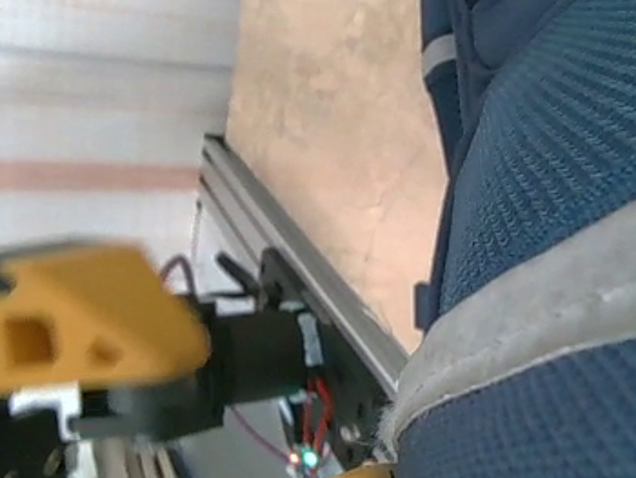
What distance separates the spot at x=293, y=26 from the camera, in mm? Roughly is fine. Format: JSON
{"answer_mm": 546}
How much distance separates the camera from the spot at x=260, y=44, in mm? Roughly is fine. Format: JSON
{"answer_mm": 613}
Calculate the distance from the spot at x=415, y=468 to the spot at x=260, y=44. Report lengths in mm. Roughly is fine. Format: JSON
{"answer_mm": 575}
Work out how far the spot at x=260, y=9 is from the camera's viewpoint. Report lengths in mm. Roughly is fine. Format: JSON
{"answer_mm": 609}
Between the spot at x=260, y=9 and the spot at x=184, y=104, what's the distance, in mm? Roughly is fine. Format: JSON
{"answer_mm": 176}
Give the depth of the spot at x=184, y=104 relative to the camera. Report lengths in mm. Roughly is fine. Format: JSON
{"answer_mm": 752}
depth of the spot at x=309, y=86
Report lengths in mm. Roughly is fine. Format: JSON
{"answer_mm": 521}
